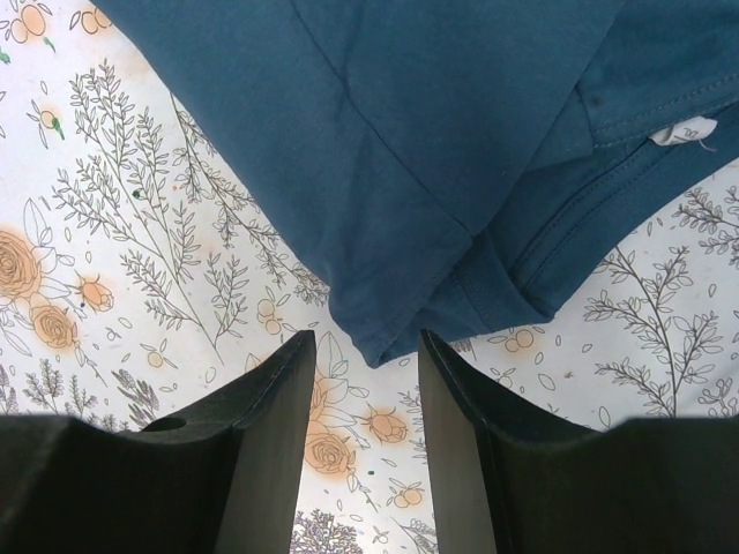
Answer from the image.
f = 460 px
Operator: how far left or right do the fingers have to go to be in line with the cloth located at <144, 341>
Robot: Left by 123mm.
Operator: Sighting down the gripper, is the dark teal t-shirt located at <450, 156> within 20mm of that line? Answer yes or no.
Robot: No.
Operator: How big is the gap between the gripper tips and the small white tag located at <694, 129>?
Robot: 138mm.
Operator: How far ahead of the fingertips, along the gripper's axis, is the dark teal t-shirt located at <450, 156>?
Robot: 70mm.
